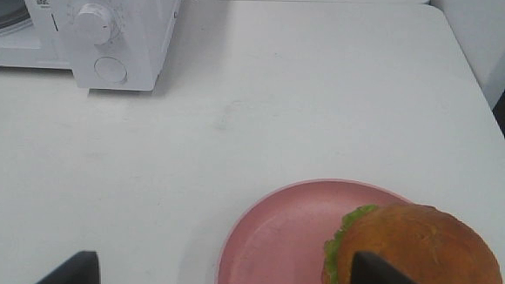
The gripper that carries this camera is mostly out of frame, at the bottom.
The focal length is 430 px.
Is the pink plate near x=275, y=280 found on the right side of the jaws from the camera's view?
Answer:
yep
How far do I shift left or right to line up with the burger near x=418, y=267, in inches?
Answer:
right 4.9 inches
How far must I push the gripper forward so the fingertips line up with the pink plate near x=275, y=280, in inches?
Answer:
8.2 inches
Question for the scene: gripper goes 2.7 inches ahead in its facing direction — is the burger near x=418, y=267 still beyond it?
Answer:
yep
